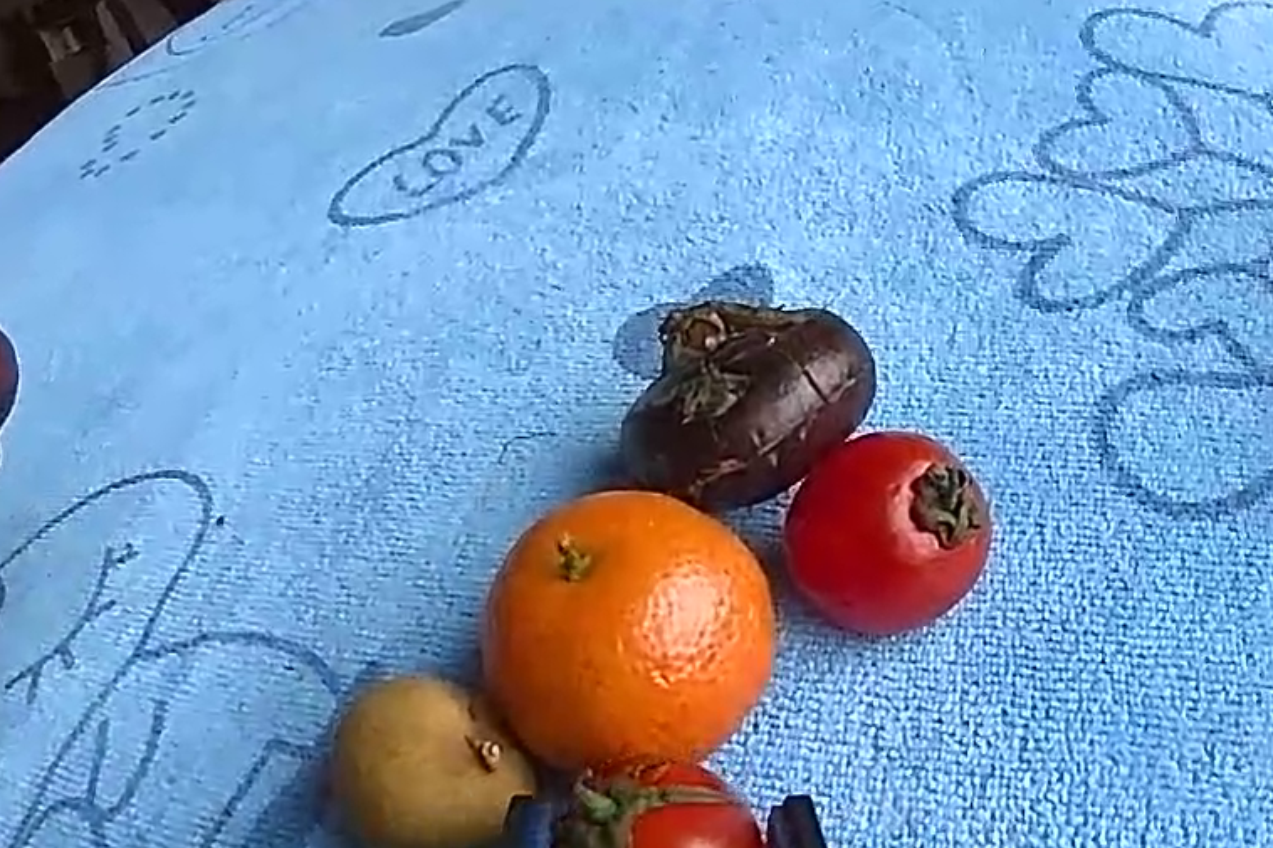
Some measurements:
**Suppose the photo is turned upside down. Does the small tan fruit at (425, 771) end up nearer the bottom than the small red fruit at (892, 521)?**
No

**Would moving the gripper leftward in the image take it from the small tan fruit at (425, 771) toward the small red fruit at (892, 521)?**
No

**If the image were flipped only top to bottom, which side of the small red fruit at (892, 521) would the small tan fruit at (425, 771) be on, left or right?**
Left

